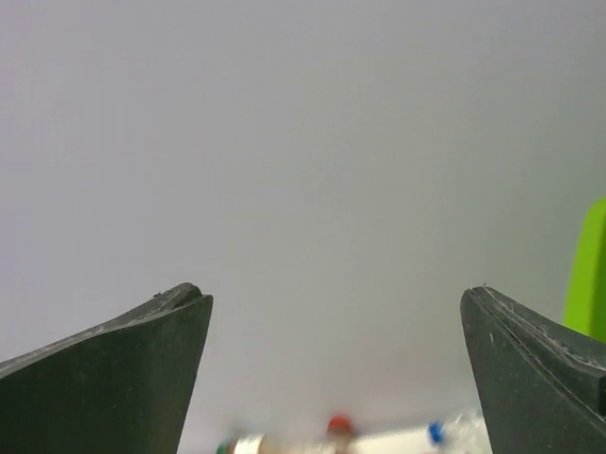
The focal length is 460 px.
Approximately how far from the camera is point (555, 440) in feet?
0.270

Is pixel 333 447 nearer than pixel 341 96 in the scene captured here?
No

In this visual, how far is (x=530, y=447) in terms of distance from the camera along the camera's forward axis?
0.093 m

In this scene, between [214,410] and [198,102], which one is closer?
[198,102]

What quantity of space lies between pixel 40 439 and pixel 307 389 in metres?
0.702

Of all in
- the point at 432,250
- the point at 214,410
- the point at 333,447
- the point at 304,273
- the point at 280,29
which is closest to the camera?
the point at 280,29

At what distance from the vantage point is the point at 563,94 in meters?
0.477

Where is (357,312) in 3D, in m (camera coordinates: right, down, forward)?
(0.079, 0.121, 0.649)

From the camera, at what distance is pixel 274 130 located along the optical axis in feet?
1.802

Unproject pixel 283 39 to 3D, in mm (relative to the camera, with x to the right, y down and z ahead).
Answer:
(-20, -198, 497)

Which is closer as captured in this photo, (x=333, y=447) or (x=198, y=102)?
(x=198, y=102)

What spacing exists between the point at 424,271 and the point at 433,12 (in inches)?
12.27

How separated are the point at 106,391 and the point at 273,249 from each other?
1.766 ft

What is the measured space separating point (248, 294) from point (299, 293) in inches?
2.94

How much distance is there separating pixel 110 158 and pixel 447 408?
23.68 inches

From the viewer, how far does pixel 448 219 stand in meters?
0.565

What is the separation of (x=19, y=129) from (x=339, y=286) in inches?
17.77

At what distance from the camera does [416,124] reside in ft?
1.699

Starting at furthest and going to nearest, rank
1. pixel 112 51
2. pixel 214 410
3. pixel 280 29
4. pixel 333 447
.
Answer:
pixel 214 410 → pixel 333 447 → pixel 112 51 → pixel 280 29

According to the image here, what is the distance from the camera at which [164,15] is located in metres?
0.504

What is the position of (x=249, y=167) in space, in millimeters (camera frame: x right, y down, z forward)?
(-64, -72, 578)

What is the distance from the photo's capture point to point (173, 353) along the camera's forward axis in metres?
0.122

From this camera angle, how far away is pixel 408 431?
2.372 feet
